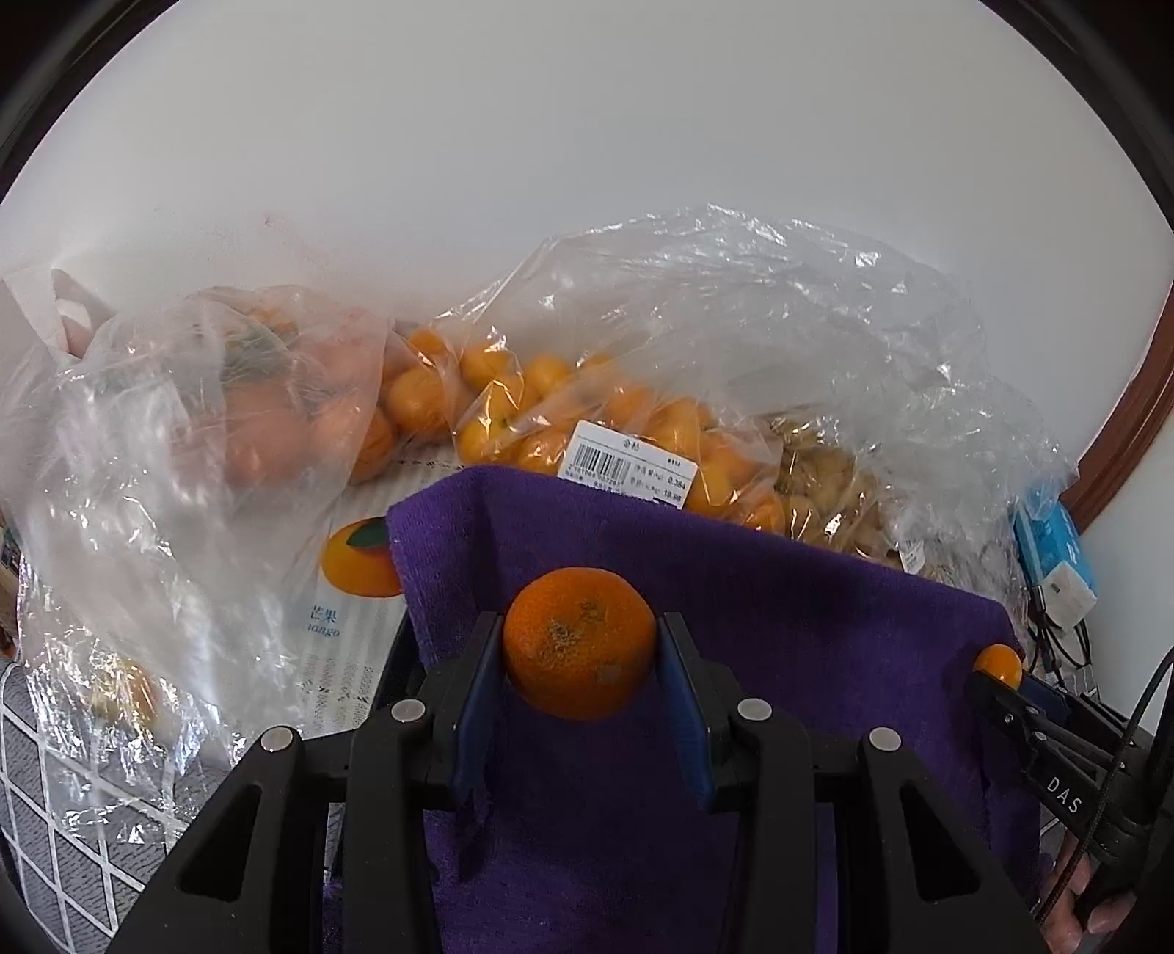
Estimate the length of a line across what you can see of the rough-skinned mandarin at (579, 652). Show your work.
Real size ≈ 3.9 cm
Edge pixels: (579, 566), (579, 721)
Size in pixels = 721 - 566 = 155 px
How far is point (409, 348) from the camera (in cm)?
20.8
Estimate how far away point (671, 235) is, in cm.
16.1
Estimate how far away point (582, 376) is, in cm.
20.1
